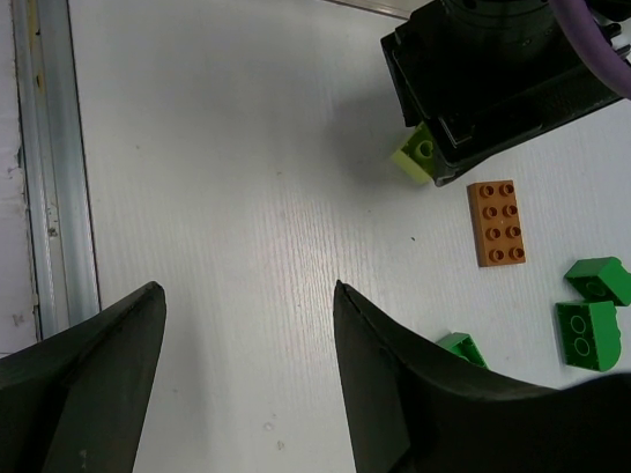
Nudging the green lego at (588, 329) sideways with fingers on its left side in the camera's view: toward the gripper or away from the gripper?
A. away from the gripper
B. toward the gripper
A.
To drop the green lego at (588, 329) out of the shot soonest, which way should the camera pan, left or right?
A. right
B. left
B.
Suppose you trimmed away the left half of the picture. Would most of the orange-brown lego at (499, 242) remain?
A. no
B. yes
B.
